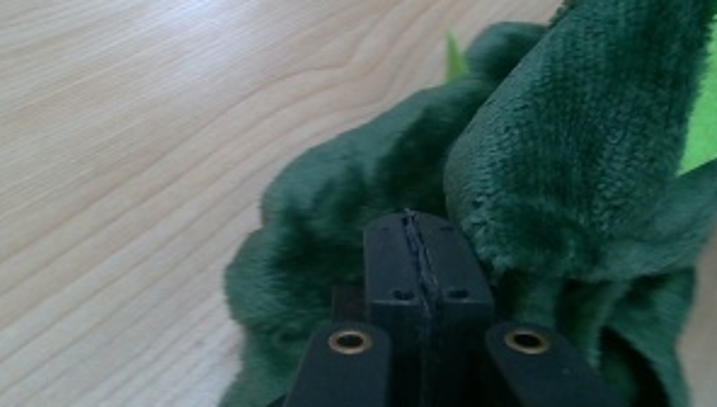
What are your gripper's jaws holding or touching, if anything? Soft, fuzzy cloth-like item
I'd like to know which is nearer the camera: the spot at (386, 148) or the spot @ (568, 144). The spot @ (568, 144).
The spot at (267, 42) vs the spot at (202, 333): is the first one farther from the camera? Yes.
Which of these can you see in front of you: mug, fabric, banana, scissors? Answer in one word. Fabric
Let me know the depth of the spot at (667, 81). About 9.5 centimetres.
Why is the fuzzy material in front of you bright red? It isn't red; the fuzzy material is dark green.
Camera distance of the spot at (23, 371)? About 15.4 centimetres.
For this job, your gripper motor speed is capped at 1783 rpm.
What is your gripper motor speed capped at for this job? Your gripper motor speed is capped at 1783 rpm.
